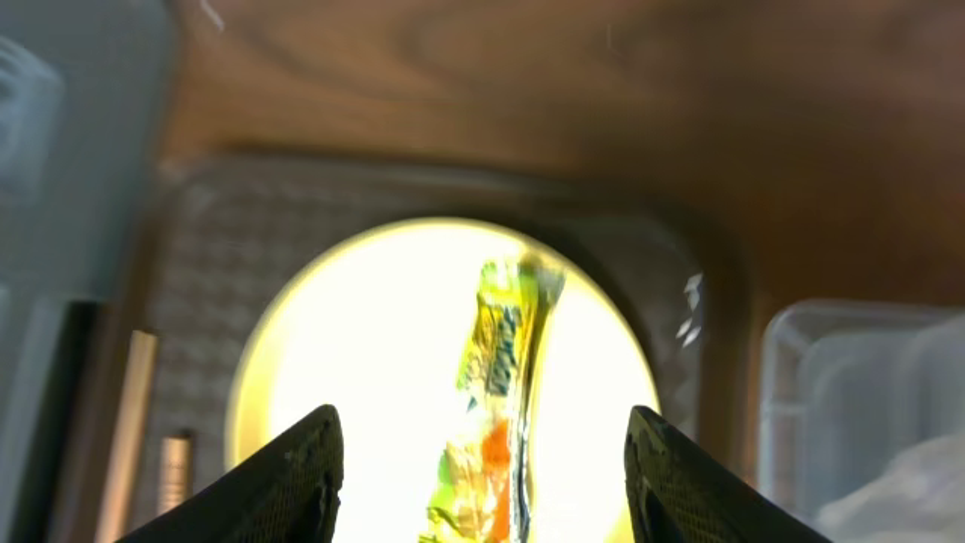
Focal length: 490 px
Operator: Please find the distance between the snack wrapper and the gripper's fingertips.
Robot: 13.2 centimeters.
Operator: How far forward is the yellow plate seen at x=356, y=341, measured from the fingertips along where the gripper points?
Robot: 12.5 centimeters.
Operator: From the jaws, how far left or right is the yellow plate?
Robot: Left: 5.8 centimeters.
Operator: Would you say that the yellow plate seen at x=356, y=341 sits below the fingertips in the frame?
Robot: No.
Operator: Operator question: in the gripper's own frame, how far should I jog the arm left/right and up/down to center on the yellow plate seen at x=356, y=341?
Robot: Left: 5.8 centimeters, then down: 5.7 centimeters.
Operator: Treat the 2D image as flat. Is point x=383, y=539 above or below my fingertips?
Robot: Below.
